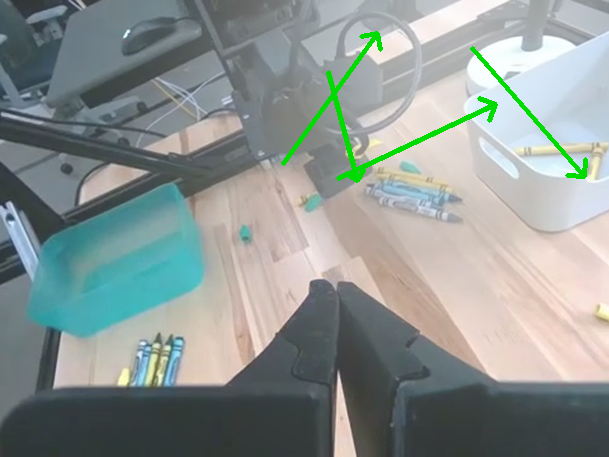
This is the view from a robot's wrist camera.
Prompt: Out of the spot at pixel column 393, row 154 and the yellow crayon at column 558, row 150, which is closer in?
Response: yellow crayon at column 558, row 150

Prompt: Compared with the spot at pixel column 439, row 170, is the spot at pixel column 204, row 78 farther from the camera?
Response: yes

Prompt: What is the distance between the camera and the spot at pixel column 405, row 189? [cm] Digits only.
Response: 45.5

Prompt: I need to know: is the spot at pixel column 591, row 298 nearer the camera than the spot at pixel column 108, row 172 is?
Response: yes

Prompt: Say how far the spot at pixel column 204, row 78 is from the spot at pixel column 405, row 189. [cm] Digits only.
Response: 268.8

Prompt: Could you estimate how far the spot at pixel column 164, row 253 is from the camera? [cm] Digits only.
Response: 51.8

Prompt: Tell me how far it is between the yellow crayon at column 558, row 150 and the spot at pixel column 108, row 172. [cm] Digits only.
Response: 65.8

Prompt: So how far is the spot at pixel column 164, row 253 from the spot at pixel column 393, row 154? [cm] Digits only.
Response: 31.3

